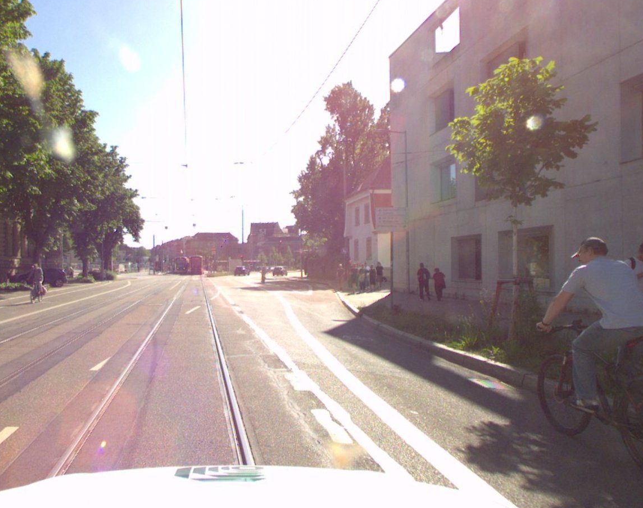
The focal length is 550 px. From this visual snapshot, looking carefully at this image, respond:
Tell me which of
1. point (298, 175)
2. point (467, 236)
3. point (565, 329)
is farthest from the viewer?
point (298, 175)

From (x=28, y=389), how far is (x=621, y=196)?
50.7 ft

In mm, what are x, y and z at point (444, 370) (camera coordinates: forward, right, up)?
(8579, 1695, -1708)

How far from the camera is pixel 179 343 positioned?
10283 millimetres

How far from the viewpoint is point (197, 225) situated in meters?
53.5

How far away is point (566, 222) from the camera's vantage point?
727 inches

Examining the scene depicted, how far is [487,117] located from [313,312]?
10.8m

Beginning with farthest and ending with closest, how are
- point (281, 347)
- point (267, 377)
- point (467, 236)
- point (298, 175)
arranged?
point (298, 175) > point (467, 236) > point (281, 347) > point (267, 377)

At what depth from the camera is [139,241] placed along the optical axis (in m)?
63.0

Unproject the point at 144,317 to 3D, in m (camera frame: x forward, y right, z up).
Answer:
(15.63, -5.40, -1.88)

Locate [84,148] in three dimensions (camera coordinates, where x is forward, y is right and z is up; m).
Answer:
(34.31, -16.14, 7.02)

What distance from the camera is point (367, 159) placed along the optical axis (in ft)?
240

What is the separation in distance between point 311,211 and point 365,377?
200 ft

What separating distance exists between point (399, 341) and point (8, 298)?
23.0 meters

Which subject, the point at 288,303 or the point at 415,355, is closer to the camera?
the point at 415,355

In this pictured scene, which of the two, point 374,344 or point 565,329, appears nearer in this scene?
point 565,329

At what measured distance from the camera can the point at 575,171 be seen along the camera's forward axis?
18.1 meters

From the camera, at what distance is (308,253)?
74.3 m

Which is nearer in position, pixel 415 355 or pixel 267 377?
pixel 267 377

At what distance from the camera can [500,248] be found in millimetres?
22103

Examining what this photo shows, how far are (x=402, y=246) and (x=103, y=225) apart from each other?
3292 centimetres

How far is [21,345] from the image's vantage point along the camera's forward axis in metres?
9.89

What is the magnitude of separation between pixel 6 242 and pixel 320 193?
36.6 meters
